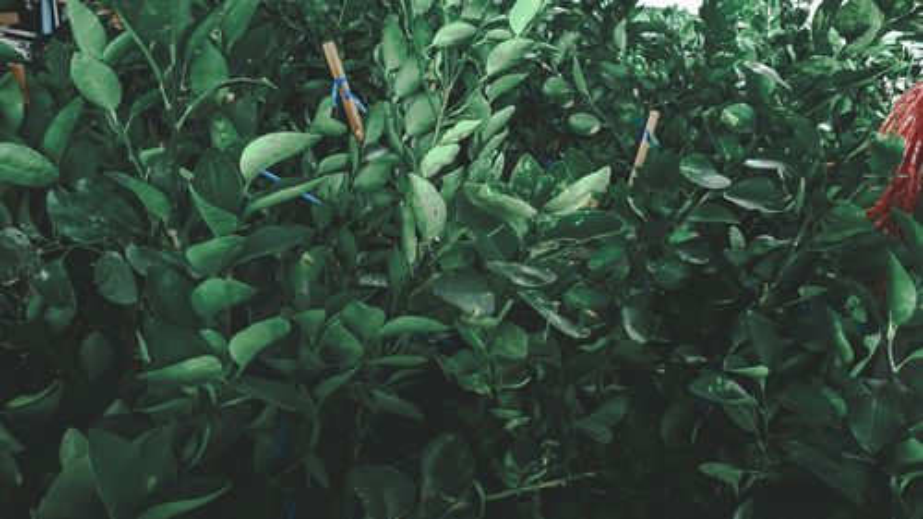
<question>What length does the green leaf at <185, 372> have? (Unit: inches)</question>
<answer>2.8</answer>
